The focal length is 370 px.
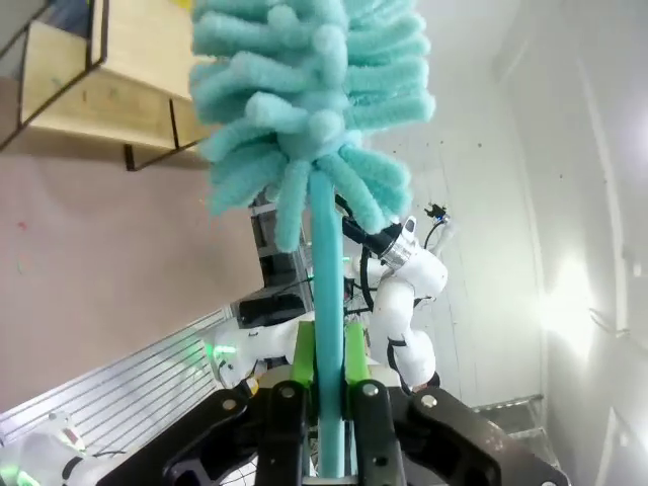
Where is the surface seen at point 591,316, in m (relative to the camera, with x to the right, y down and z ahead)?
(1.905, 0.484, 2.125)

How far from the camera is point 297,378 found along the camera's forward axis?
4.46 inches

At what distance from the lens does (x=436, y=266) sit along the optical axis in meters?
0.852

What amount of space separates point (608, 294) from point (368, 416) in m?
2.527

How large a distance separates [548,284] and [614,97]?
2.116m

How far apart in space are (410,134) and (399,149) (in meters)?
0.195

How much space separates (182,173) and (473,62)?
3.218 metres

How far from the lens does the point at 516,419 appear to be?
3.306 meters

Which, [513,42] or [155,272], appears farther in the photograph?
[513,42]

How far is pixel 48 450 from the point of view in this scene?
481mm

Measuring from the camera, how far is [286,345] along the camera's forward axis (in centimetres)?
117.7

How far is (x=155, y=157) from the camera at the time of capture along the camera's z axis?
0.907m

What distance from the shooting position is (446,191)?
3498mm

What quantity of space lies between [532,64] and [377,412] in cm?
307.4

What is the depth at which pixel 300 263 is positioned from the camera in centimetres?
229.7

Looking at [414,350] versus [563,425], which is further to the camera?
[563,425]

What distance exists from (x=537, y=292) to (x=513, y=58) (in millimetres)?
2279

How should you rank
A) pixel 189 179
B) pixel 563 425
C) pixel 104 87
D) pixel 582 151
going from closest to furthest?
pixel 104 87 < pixel 189 179 < pixel 582 151 < pixel 563 425

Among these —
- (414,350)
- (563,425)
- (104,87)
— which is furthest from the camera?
(563,425)

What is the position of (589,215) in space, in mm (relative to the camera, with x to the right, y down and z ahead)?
(1753, -225, 2002)

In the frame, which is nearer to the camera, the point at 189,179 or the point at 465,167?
the point at 189,179

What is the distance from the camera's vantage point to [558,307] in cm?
282.9

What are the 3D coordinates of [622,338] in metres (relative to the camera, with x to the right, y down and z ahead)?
(1.808, 0.548, 1.677)
